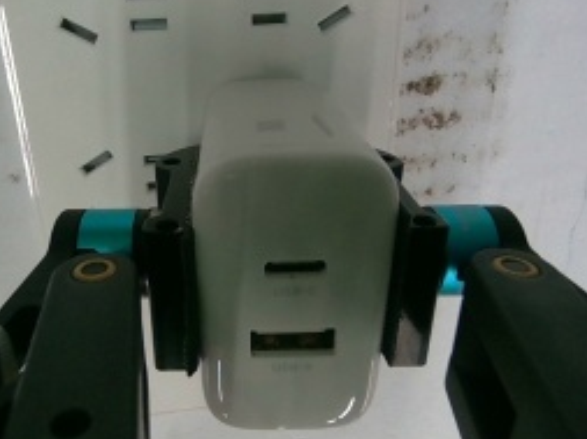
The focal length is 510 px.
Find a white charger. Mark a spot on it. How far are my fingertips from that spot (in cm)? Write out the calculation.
Where the fingertips would meet: pixel (263, 228), depth ≈ 11.2 cm
White charger: pixel (295, 203), depth ≈ 7.7 cm
Ahead = object depth − fingertip depth = 7.7 − 11.2 = -3.5 cm
Right of the fingertips ≈ 0.2 cm
Down from the fingertips ≈ -0.6 cm
Distance = √(ahead² + right² + down²) = √((-3.5)² + 0.2² + (-0.6)²) = 3.6 cm
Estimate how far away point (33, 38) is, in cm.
10.1
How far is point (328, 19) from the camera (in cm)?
10.7
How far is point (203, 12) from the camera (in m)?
0.10
